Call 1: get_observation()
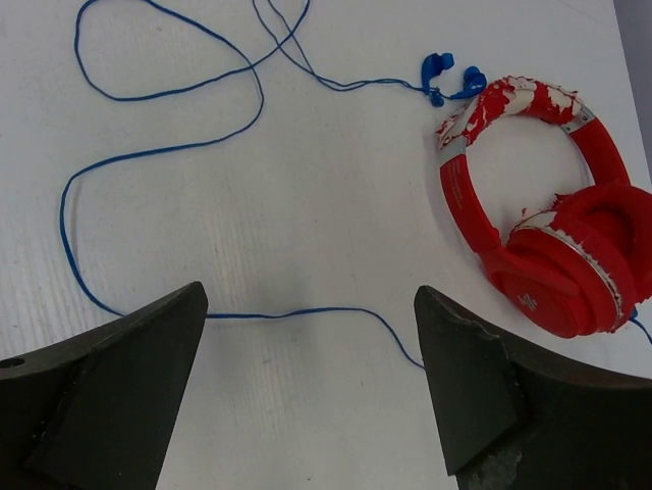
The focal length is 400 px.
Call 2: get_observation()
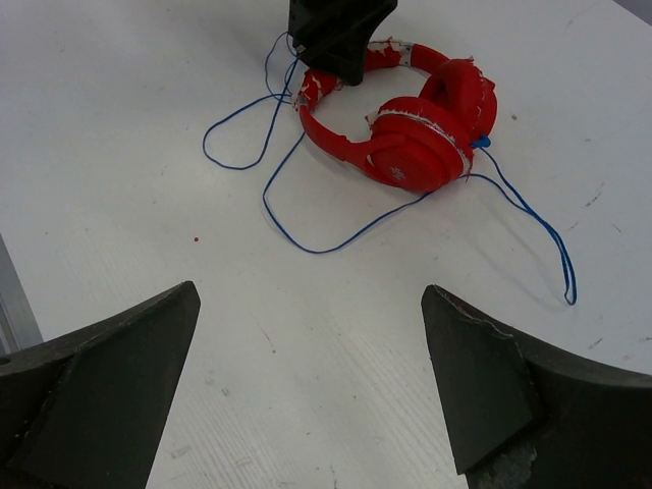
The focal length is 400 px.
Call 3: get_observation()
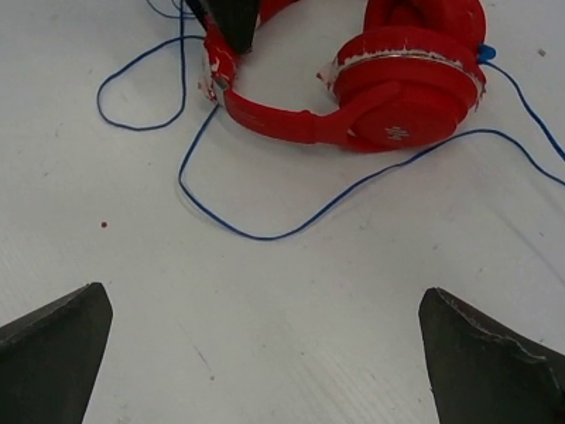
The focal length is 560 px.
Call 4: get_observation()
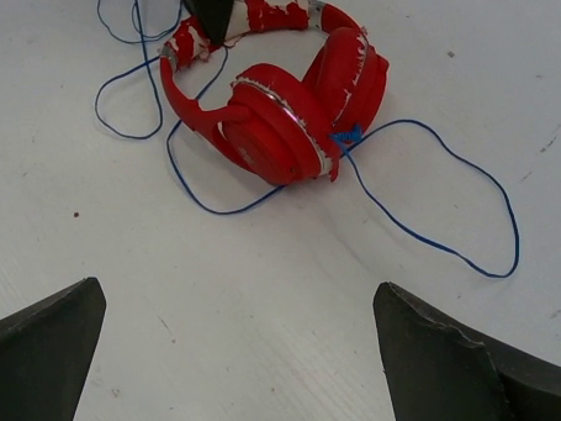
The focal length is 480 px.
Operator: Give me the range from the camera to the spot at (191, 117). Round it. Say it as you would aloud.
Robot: Thirty-five centimetres.
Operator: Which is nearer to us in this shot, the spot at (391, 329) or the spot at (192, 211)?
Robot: The spot at (391, 329).
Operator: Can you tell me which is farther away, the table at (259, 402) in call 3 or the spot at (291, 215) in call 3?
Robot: The spot at (291, 215) in call 3.
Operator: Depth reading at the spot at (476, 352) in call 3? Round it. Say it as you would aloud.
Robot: Eleven centimetres.
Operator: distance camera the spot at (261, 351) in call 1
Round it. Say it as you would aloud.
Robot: Twenty-five centimetres.
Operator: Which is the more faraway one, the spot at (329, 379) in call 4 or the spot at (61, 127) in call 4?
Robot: The spot at (61, 127) in call 4.
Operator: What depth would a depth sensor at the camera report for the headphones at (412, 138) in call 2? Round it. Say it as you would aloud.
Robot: Thirty-two centimetres.
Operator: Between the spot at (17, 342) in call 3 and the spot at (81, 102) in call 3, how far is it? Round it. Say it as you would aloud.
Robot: Thirty-four centimetres.
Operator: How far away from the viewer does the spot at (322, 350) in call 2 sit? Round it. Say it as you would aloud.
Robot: Thirty-two centimetres.
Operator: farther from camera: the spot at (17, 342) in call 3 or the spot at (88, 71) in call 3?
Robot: The spot at (88, 71) in call 3.
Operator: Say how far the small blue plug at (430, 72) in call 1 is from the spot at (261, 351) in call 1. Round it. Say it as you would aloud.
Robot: Twenty-three centimetres.
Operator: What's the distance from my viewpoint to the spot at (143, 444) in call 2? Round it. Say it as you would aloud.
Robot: Eleven centimetres.
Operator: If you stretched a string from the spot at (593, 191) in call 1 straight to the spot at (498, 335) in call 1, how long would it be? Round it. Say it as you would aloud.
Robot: Twenty-seven centimetres.
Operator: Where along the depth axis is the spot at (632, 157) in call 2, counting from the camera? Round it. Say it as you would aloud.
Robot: Thirty-eight centimetres.
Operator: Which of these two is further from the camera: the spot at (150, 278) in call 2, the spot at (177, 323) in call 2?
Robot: The spot at (150, 278) in call 2.
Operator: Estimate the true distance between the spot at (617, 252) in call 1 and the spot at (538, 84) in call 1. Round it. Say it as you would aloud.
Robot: Fourteen centimetres.
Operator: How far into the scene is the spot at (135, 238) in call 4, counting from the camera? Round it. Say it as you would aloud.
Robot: Thirty-five centimetres.
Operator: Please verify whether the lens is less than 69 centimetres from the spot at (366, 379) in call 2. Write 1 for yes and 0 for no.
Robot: 1
